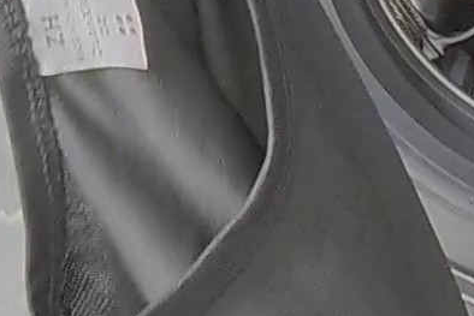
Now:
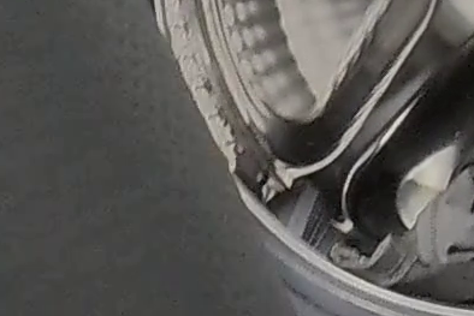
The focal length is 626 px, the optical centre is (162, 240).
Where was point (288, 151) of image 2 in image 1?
[439, 22]
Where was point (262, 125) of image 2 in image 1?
[416, 2]
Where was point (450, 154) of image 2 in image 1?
out of view
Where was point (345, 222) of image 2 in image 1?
out of view
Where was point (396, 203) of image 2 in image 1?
out of view
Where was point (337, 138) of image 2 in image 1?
out of view
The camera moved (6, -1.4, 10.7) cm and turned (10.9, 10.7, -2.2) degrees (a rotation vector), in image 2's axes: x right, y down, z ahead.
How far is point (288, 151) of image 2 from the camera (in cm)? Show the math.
Match in image 1: (439, 22)
Lens distortion: too large to triangulate
Depth ~ 57.9 cm
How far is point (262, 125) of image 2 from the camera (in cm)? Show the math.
Match in image 1: (416, 2)
Lens distortion: too large to triangulate
Depth ~ 58.1 cm
